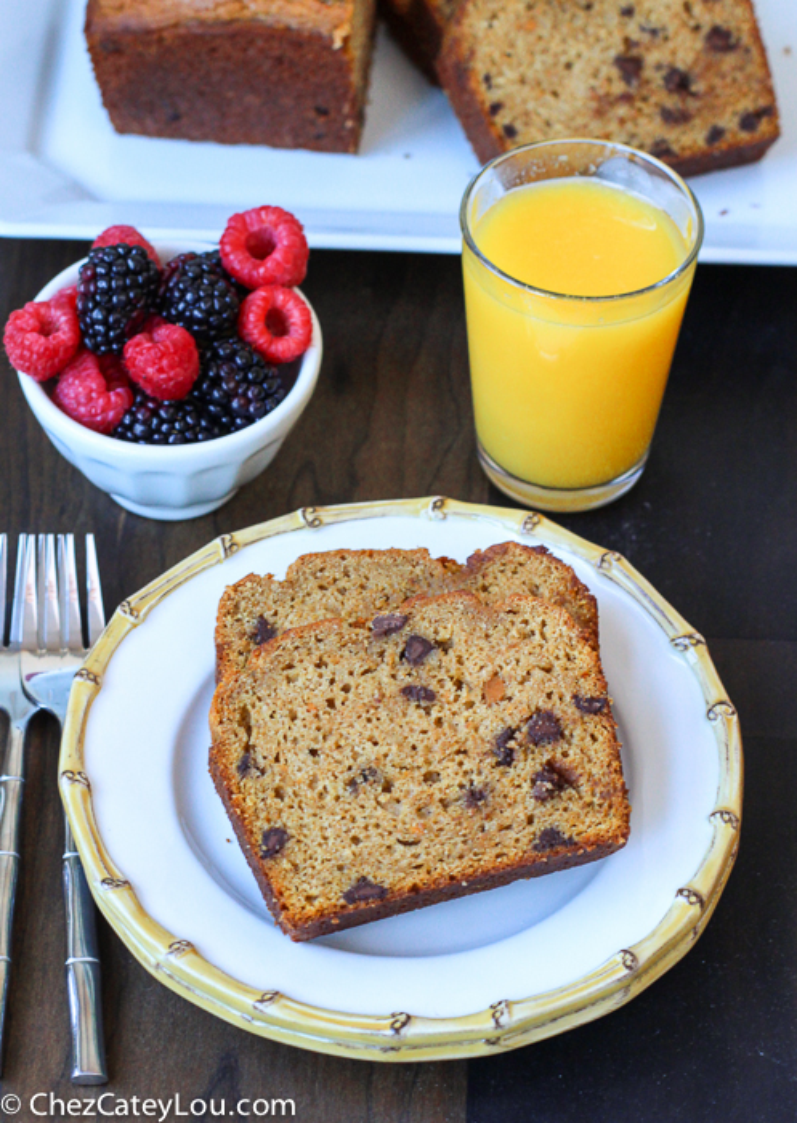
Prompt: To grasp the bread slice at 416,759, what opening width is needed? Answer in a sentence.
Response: I'd estimate 12.0 cm.

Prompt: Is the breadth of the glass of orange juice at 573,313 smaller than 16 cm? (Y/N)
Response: Y

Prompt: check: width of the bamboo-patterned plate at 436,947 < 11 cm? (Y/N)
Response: N

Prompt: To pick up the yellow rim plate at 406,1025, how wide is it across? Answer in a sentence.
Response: It's about 18.7 cm across.

